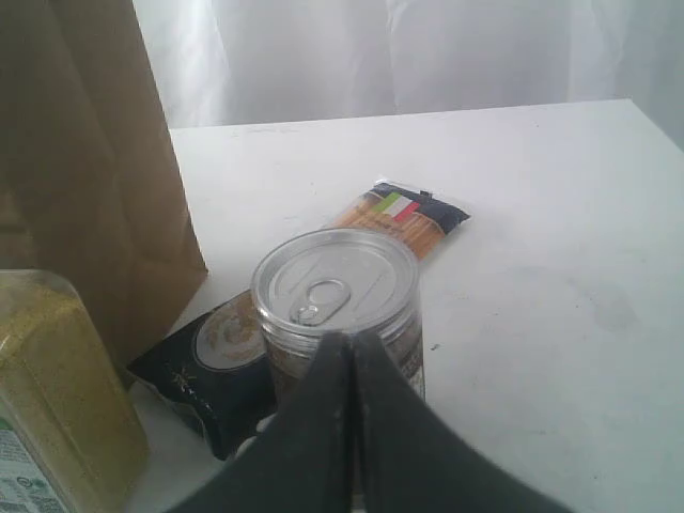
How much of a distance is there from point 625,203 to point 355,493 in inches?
18.46

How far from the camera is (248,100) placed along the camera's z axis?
2.666 ft

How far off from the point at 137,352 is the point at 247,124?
17.55 inches

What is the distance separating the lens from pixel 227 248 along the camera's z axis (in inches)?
19.31

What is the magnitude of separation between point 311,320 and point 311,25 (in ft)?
2.031

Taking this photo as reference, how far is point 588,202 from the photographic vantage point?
1.624 ft

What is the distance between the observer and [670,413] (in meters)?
0.302

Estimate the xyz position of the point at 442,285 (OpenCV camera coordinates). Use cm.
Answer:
(8.0, 4.1, 41.5)

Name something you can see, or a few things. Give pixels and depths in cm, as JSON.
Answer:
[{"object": "dark jar", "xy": [337, 294], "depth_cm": 23.0}]

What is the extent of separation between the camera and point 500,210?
500mm

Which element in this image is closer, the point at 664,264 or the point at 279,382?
the point at 279,382

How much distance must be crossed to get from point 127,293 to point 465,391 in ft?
0.811

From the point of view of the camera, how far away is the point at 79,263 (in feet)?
1.118

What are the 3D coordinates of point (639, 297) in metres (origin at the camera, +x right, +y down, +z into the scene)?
(0.215, 0.046, 0.383)

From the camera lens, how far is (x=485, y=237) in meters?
0.464

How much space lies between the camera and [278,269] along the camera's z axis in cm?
24.4

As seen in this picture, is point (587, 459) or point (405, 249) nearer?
point (405, 249)

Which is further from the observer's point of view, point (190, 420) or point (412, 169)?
point (412, 169)
